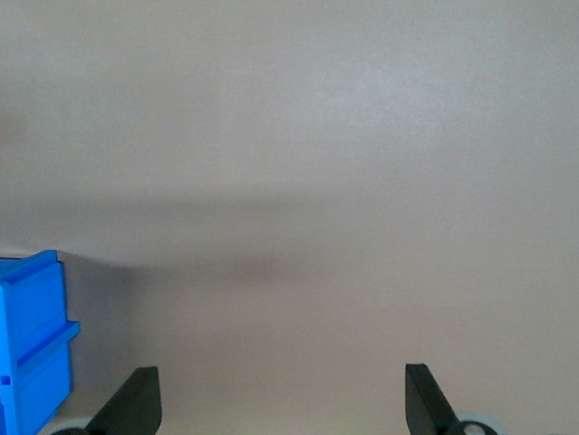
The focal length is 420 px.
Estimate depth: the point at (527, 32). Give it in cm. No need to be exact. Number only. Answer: 54
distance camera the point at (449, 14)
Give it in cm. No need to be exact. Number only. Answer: 54
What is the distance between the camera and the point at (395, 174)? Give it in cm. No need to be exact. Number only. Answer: 59
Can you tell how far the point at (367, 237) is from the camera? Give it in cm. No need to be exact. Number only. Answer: 61
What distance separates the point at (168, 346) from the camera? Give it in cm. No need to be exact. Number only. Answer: 66
